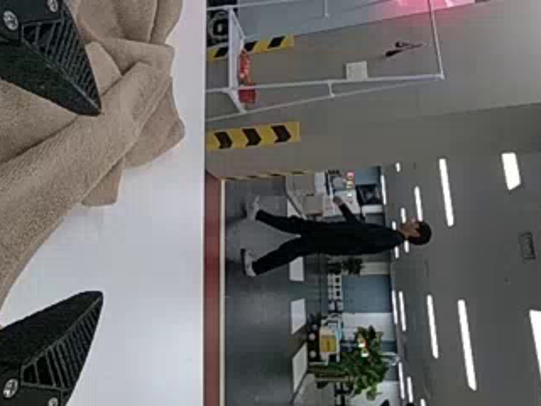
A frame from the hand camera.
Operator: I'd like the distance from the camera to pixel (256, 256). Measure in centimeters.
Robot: approximately 437.9 cm
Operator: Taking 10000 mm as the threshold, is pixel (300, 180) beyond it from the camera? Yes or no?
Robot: no
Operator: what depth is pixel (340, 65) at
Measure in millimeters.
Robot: approximately 2306 mm
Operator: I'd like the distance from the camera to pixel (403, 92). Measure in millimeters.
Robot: approximately 2190 mm
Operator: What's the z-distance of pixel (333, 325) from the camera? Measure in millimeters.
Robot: approximately 9379 mm
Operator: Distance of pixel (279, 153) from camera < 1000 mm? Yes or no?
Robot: no
